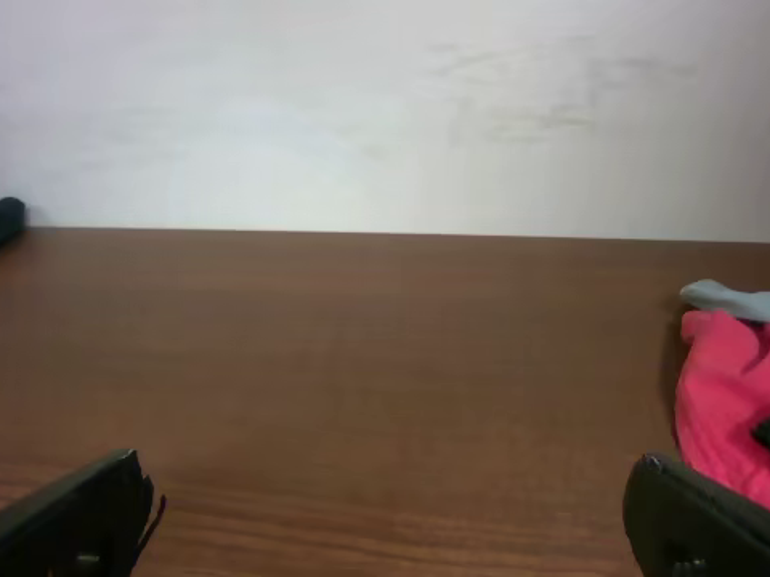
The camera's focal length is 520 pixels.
Question: Which direction and how far sideways to align the fingertips with the red garment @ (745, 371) (millimeters)? Use signs: + is right.
Answer: 235

Question: Forward distance along the tool axis, fingertips to the red garment (millimeters)?
Answer: 215

